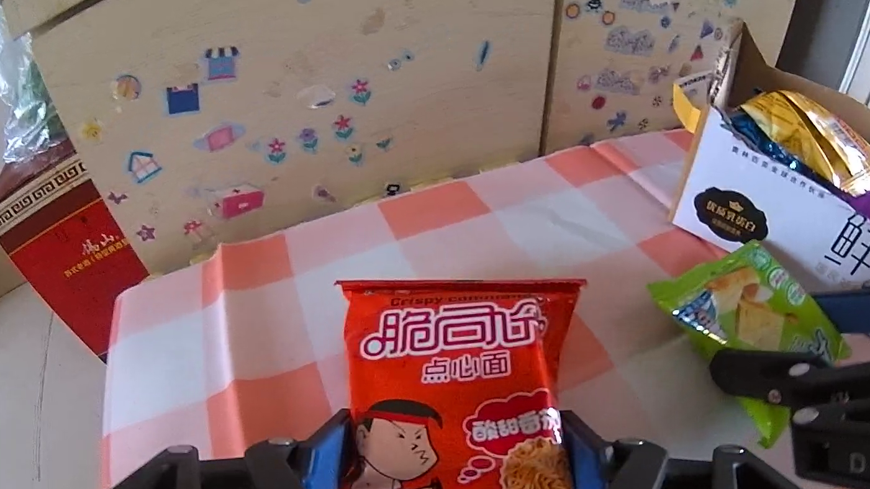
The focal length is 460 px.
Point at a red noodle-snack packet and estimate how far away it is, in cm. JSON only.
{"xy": [457, 435], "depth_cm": 12.2}
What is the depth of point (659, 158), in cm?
28.0
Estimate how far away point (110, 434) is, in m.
0.161
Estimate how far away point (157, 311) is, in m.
0.207
